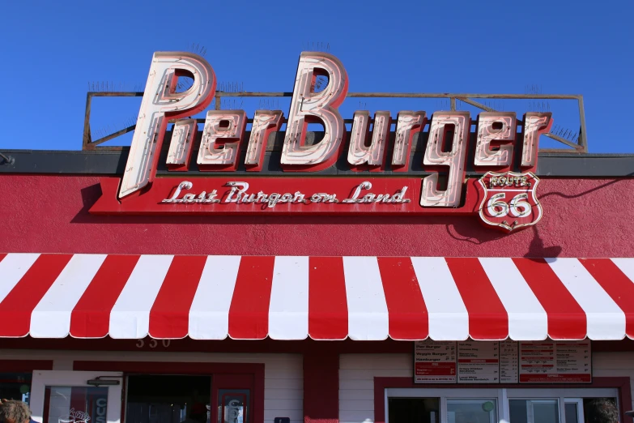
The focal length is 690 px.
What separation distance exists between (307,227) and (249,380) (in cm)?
220

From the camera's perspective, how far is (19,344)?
30.3 ft

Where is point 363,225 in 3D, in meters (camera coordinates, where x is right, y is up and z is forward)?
(0.65, -0.20, 9.58)

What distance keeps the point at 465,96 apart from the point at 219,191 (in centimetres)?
385

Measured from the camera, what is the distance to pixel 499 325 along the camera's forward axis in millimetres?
8039

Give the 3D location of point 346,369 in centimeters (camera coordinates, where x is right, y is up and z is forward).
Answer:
(40, -210, 922)

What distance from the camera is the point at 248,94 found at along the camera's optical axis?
10.2m

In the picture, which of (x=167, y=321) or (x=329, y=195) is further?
(x=329, y=195)

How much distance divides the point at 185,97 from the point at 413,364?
488 cm

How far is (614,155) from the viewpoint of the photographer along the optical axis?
386 inches

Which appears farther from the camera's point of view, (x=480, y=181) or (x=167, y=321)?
(x=480, y=181)

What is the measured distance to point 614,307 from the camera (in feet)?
27.0

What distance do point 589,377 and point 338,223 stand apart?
3.91 m

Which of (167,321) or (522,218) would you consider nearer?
(167,321)

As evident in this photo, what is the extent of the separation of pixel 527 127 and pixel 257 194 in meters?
3.92

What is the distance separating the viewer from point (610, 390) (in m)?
9.26

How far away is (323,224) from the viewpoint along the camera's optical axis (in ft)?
31.4

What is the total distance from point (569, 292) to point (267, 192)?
13.6 ft

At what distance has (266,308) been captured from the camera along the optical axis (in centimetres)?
810

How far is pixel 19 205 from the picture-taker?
9.69m

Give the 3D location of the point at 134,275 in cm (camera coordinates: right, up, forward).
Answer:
(-234, -82, 887)
